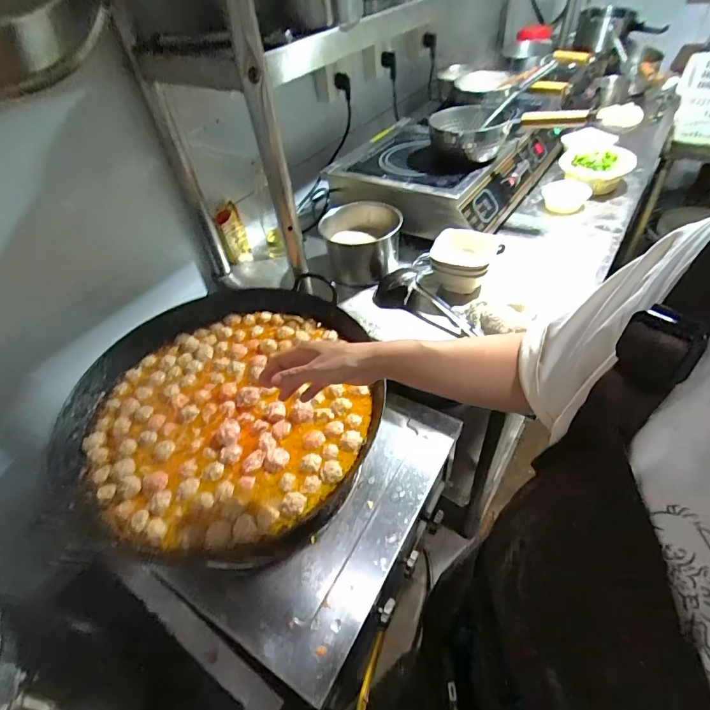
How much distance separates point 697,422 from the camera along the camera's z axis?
0.196 metres

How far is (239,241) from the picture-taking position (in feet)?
3.224

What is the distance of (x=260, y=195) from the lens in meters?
0.945

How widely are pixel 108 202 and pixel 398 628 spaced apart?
1.234 meters

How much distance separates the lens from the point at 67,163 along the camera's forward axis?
722mm

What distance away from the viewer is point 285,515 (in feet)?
1.666

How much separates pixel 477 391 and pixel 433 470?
311 mm

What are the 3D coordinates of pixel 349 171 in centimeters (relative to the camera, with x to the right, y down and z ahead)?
(-1.3, -42.5, 94.5)

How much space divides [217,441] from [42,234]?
1.822ft

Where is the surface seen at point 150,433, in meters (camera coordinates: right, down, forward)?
(-0.307, 0.118, 0.613)

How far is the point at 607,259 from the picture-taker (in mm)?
866

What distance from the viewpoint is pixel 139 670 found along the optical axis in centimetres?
68.9

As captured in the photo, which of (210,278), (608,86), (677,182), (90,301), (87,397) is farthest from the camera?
(677,182)

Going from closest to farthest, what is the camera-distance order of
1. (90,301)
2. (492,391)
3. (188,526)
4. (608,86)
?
(492,391) < (188,526) < (90,301) < (608,86)

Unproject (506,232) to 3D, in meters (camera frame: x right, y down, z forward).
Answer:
(0.345, -0.280, 0.933)

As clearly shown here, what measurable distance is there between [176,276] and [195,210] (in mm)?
158

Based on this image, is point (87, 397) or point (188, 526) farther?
point (87, 397)

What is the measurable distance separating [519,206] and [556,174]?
0.173 metres

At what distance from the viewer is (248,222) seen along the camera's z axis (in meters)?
1.048

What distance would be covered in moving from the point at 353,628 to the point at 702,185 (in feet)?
7.785

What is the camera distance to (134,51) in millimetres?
640

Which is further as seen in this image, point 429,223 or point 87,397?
point 429,223

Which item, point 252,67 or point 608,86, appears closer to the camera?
point 252,67
